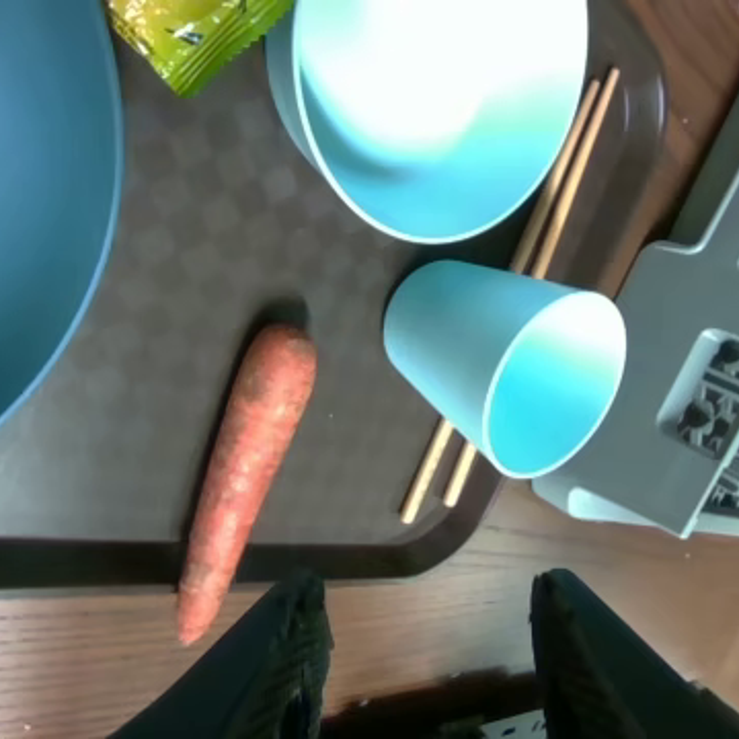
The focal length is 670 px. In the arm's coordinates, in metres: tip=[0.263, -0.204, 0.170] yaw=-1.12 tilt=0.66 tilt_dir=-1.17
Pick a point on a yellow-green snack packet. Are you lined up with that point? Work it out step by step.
Yellow-green snack packet: at (191, 33)
Spot straight below the gripper: (93, 271)
Gap right in the image: about 0.031 m
Gap up in the image: about 0.071 m
Image right, in the arm's axes = (cos(yaw), sin(yaw)) = (cos(-1.12), sin(-1.12)) = (0.436, -0.900)
Image up, in the arm's axes = (-sin(yaw), cos(yaw)) = (0.900, 0.436)
Move = gap right * image right + gap up * image up = 0.031 * (0.436, -0.900) + 0.071 * (0.900, 0.436) = (0.077, 0.003) m
Target = tip + move = (0.263, -0.204) + (0.077, 0.003) = (0.340, -0.201) m
Length of the move = sqrt(0.077^2 + 0.003^2) = 0.077 m
Lined up (within 0.02 m)? 0.077 >= 0.02, so no
